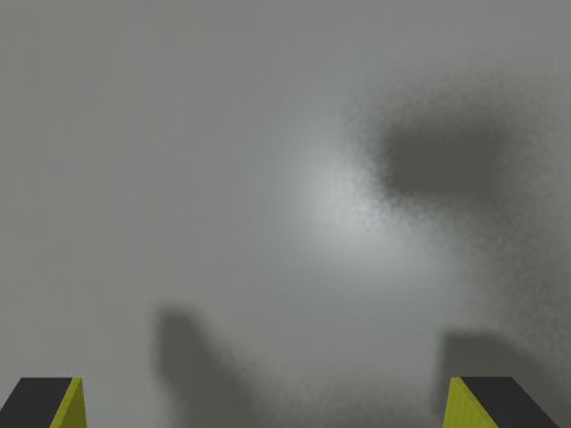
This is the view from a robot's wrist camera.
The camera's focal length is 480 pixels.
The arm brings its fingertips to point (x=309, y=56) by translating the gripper 1.8 centimetres right, 7.8 centimetres up and 6.9 centimetres forward.
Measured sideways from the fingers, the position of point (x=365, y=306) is 3.5 centimetres right.
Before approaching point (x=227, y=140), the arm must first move 0.8 centimetres left and 5.2 centimetres up.
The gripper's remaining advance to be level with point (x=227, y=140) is 7.2 centimetres.
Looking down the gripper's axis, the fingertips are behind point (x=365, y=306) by 4.5 centimetres.
